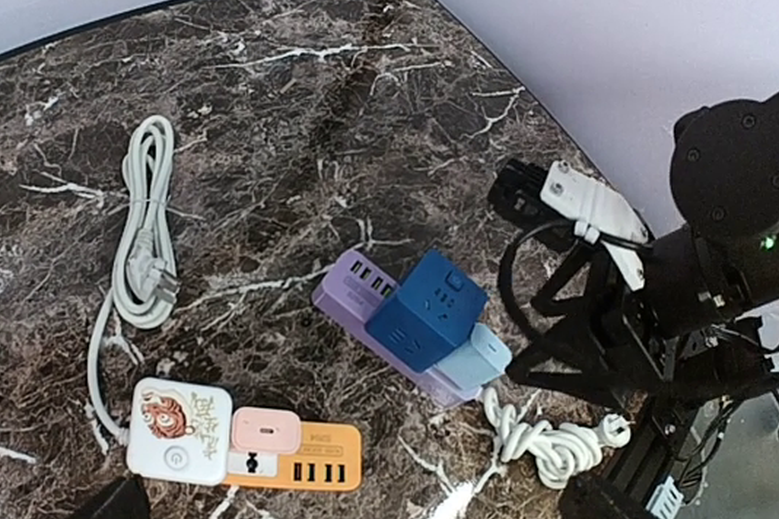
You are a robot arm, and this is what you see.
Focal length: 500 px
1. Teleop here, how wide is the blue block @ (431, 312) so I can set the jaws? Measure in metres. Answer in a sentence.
The real-world width of the blue block @ (431, 312) is close to 0.06 m.
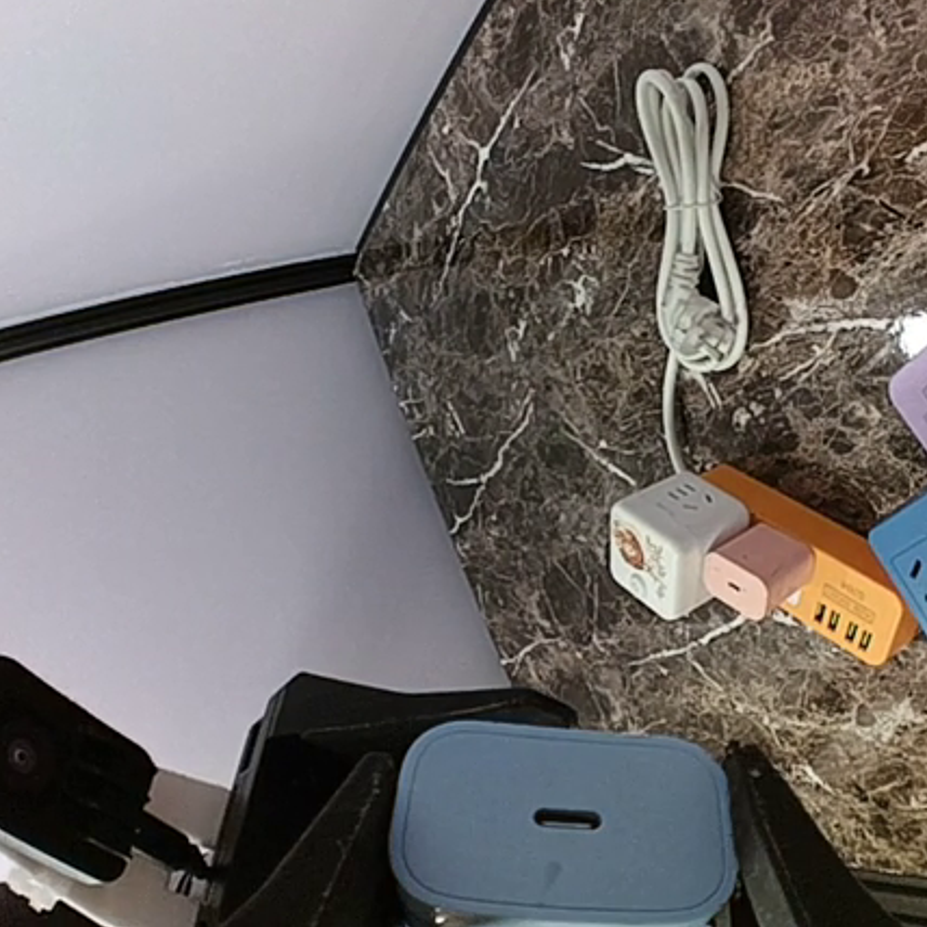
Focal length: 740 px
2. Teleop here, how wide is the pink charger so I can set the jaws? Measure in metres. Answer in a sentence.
The real-world width of the pink charger is close to 0.05 m.
